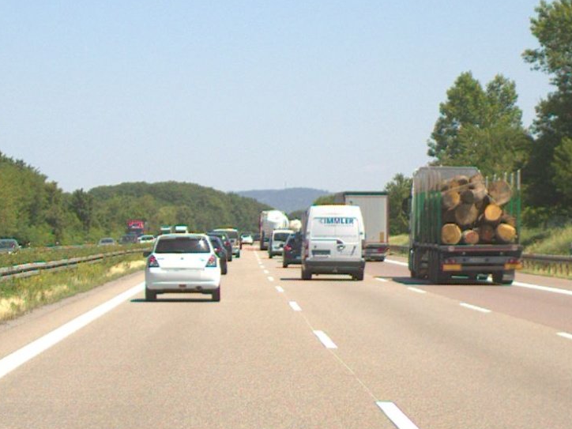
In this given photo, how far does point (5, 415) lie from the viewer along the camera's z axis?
22.3 metres

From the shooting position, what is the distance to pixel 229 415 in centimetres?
2216

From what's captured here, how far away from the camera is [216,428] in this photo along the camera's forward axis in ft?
67.5

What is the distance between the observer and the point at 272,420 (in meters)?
21.6
